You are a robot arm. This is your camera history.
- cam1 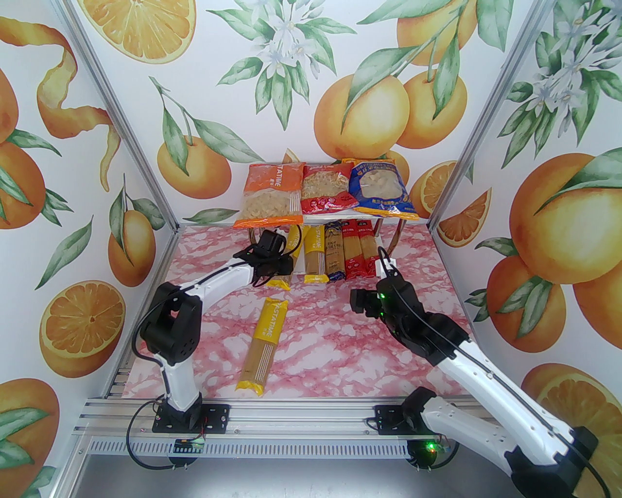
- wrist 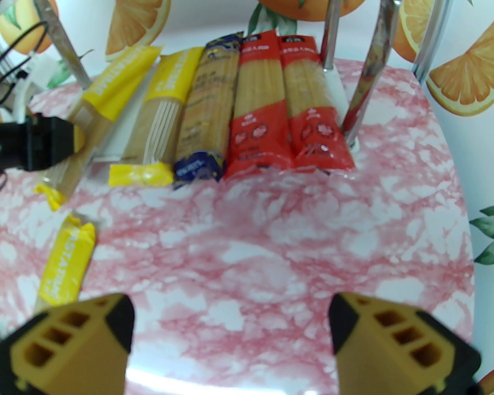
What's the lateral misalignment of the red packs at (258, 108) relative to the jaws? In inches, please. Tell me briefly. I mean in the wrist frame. Roughly 1.2 in right for the red packs at (258, 108).
